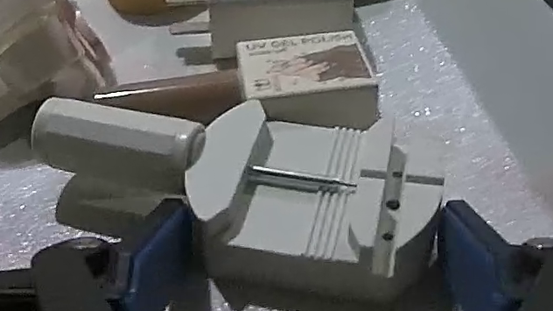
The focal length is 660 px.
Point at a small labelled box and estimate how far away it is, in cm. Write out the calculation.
Pixel: (318, 81)
Edges: (243, 91), (375, 77)
Size in the image = √((375 − 243)² + (91 − 77)²) = 133 px
Actual size ≈ 3.8 cm
Depth = focal length × actual size / size in the image = 660 × 3.8 / 133 = 18.9 cm
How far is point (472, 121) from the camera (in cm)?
20.6
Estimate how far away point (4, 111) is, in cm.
20.4
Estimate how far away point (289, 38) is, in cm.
20.6
